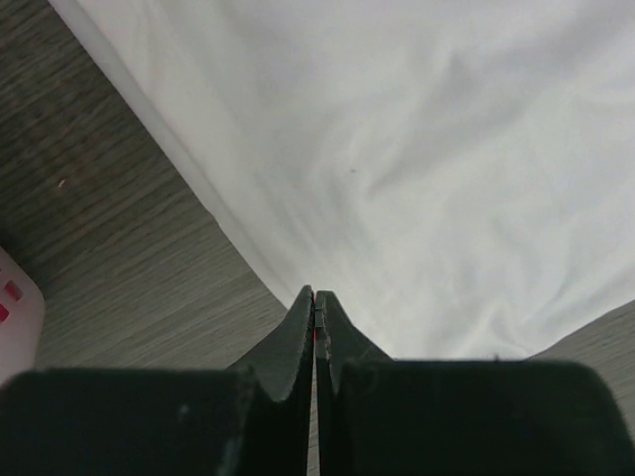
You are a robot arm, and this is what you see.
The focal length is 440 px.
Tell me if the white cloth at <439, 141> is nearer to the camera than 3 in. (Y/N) N
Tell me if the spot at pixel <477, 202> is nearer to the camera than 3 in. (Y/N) N
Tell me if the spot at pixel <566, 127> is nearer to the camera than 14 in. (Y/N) Y
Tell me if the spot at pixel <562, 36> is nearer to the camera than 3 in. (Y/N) N
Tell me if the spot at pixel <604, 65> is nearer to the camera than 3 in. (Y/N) N
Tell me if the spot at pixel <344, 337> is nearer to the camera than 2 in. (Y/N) N
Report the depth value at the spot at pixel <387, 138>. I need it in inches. 5.9 in.
